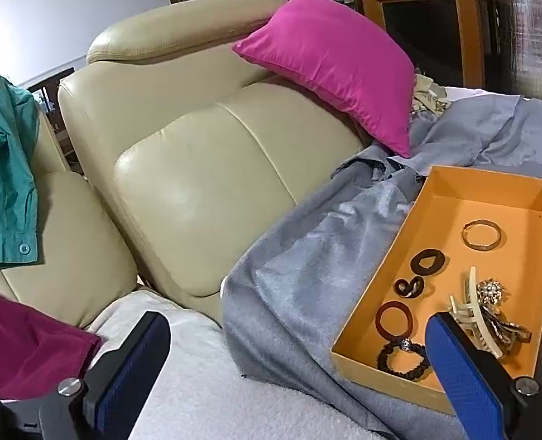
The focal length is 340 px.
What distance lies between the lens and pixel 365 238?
1.656ft

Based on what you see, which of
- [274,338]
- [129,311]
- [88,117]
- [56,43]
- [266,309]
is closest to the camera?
[274,338]

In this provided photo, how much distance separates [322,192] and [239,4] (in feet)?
1.544

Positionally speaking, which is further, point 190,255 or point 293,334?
point 190,255

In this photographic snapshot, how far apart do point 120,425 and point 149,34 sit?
2.187 ft

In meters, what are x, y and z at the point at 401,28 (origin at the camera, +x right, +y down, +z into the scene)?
(0.425, -0.646, 0.960)

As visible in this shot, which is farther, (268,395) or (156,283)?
(156,283)

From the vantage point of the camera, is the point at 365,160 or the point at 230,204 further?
the point at 365,160

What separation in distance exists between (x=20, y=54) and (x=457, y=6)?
13.008 feet

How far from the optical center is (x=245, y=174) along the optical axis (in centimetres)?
55.6

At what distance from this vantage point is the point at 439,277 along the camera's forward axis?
0.391 meters

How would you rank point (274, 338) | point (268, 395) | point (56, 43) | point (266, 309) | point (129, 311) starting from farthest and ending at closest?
point (56, 43) → point (129, 311) → point (266, 309) → point (274, 338) → point (268, 395)

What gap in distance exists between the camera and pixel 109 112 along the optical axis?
561mm

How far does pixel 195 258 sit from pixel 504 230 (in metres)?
0.470

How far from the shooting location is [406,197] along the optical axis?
22.13 inches

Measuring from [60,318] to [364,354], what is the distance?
1.481ft

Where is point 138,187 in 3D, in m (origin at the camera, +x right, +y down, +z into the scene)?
(-0.212, -0.051, 0.518)

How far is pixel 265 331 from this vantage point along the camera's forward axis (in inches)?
16.23

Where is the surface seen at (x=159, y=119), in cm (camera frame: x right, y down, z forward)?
(-20.7, -18.5, 59.3)

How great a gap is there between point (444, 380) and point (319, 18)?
2.216 ft

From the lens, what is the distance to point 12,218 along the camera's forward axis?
43.5cm

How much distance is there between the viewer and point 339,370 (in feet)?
1.065

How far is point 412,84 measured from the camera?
0.727 meters
